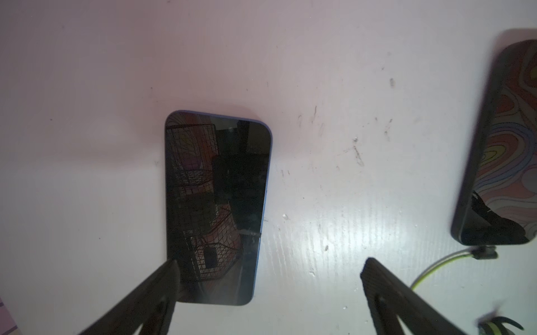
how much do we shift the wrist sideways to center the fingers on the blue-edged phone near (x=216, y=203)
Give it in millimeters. Left 38 mm
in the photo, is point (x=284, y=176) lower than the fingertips No
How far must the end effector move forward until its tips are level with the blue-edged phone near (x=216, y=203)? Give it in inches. 1.9 in
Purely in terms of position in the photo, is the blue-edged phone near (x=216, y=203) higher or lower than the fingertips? Higher
